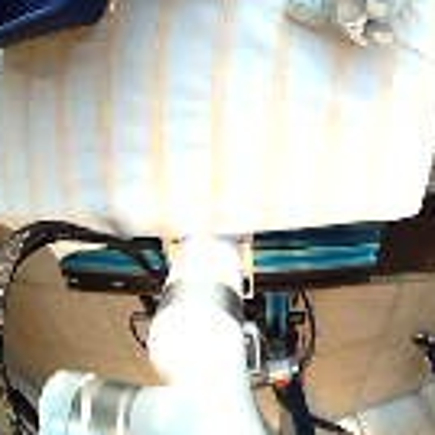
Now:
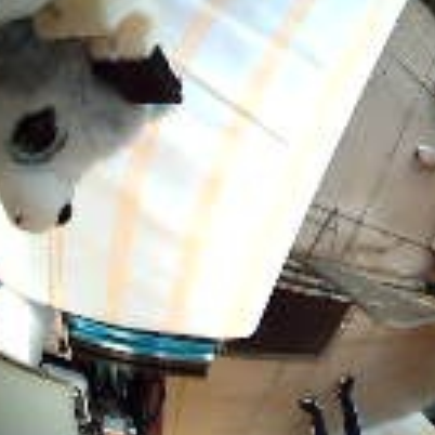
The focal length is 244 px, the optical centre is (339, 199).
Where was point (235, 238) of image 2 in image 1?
[406, 129]
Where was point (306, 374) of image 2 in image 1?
[419, 307]
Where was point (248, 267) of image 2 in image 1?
[416, 150]
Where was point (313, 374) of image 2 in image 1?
[425, 306]
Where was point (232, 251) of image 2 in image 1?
[405, 139]
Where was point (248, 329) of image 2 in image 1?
[419, 205]
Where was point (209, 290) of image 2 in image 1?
[393, 173]
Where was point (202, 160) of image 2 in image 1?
[379, 77]
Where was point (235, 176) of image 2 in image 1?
[399, 85]
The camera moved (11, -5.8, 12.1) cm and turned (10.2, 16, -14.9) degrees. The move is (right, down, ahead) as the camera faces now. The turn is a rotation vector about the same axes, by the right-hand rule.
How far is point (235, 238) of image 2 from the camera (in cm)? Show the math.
Same point in image 1: (406, 129)
Lens distortion: too large to triangulate
Depth ≈ 21.7 cm
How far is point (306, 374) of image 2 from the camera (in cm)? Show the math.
Same point in image 1: (419, 307)
Lens distortion: too large to triangulate
Depth ≈ 152.9 cm
